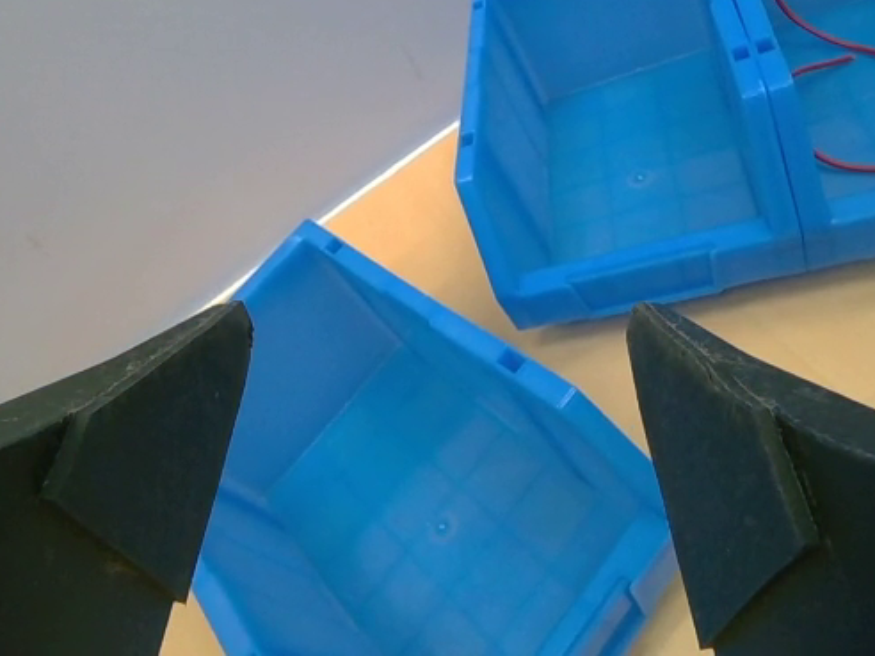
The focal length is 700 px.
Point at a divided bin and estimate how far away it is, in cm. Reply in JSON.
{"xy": [621, 168], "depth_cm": 46.0}
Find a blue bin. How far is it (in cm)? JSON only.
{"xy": [427, 496], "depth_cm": 37.0}
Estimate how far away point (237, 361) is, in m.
0.144
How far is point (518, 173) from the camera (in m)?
0.420
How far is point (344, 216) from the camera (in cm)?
57.5
